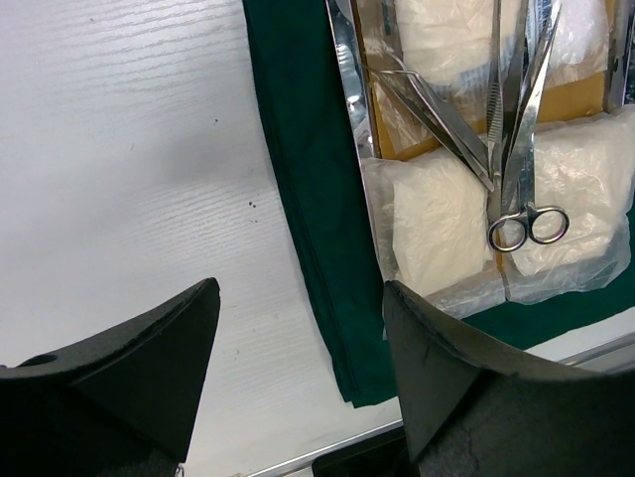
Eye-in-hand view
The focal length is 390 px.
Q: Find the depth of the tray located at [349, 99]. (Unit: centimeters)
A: Roughly 20.4cm from the viewpoint.
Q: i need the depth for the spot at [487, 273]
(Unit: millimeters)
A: 278mm or so.
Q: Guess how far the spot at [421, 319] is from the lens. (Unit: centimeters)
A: Close to 10.2cm.
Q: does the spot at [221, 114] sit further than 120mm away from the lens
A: Yes.
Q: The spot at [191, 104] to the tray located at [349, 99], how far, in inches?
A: approx 3.3in
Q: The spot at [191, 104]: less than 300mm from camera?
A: Yes.
